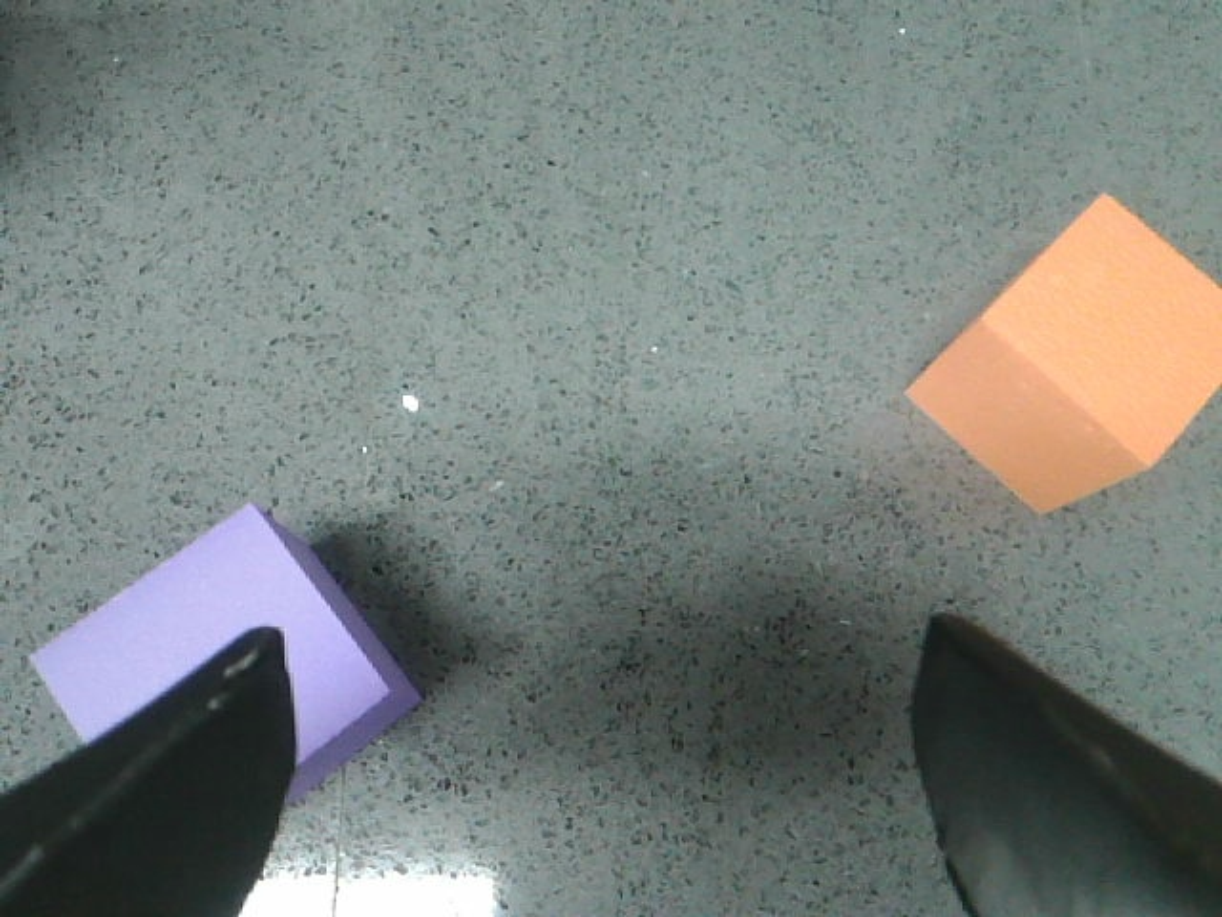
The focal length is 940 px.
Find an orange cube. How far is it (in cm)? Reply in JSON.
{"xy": [1089, 367], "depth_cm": 26.2}
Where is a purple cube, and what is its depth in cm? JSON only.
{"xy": [249, 574], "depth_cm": 23.1}
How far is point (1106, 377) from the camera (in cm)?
26.1
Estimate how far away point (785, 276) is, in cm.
33.2
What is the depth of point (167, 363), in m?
0.308
